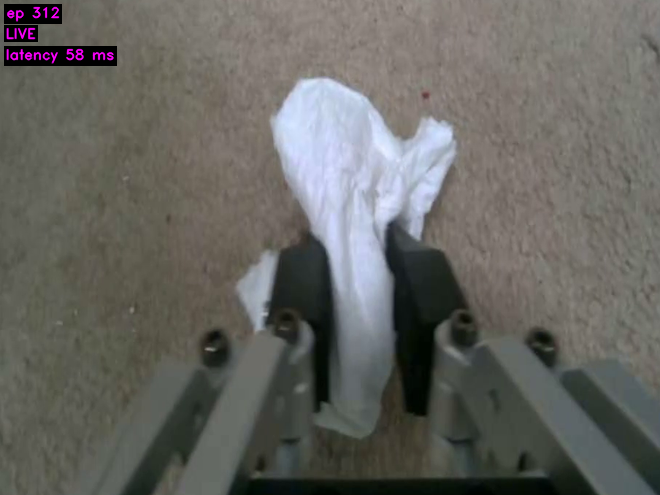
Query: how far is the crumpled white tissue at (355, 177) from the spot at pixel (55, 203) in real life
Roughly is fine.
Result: ~5 in
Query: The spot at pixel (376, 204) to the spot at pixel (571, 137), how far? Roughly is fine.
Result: ~4 in
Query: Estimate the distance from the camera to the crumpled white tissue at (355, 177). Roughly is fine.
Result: The camera is 5 in from the crumpled white tissue at (355, 177).
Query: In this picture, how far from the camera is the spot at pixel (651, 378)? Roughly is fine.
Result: Approximately 5 in.
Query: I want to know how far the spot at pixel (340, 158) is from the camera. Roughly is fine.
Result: The spot at pixel (340, 158) sits about 5 in away.
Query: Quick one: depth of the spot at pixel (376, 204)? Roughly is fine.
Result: 5 in, roughly.
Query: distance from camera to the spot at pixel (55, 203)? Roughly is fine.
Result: Estimated at 5 in.
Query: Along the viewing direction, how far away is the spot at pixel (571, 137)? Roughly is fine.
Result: Close to 6 in.
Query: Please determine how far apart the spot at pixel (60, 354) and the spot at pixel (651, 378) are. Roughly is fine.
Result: Around 8 in, point to point.
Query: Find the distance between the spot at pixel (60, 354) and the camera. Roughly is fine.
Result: That's 5 in.
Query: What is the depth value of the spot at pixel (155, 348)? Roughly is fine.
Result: That's 5 in.
